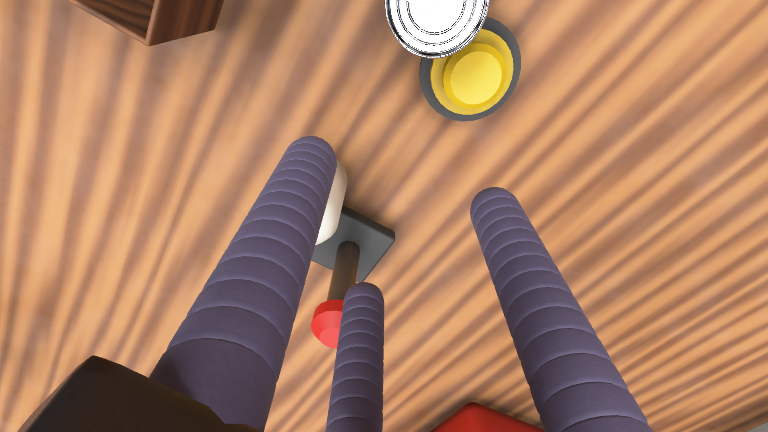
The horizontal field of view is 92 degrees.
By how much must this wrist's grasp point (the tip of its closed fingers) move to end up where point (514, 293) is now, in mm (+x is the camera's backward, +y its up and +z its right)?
(53, -18, 29)

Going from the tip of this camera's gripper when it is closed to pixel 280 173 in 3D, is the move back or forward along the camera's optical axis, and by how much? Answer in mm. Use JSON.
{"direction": "back", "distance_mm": 47}

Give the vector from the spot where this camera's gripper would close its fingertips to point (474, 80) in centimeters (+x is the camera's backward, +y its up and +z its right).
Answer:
(-9.2, 8.7, 5.5)

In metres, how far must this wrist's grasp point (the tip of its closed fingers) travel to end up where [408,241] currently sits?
0.201

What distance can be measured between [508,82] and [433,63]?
0.052 metres

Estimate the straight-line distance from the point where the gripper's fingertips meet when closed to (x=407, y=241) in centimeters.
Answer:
20.1

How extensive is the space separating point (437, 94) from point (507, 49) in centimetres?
5.1

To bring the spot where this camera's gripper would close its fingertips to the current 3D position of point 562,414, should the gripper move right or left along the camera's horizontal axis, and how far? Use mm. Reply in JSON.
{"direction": "right", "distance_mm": 29}

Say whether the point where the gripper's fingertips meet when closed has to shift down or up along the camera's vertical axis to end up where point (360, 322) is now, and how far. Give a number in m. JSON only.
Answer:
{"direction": "down", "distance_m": 0.037}

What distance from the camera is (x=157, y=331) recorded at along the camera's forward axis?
41.1cm

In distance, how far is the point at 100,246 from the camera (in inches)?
13.73

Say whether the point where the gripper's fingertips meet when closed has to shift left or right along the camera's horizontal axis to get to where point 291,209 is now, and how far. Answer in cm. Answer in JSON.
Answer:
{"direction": "left", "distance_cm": 2.2}

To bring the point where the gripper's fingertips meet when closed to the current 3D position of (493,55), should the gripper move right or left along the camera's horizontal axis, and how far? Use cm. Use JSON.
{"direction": "right", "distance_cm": 6.5}

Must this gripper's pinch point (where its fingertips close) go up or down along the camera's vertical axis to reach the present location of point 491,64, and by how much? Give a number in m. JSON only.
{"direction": "up", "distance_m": 0.095}

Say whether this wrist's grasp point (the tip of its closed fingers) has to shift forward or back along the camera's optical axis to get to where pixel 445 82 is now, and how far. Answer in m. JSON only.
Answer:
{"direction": "forward", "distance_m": 0.096}

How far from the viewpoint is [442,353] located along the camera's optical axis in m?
0.423

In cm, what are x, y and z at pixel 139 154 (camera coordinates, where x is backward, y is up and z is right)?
(-29.8, 5.0, -19.8)

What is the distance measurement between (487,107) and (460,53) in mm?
45

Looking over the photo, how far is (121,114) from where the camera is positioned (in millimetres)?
281

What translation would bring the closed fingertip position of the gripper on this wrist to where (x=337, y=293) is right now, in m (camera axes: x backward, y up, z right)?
(-0.121, -0.054, -0.035)
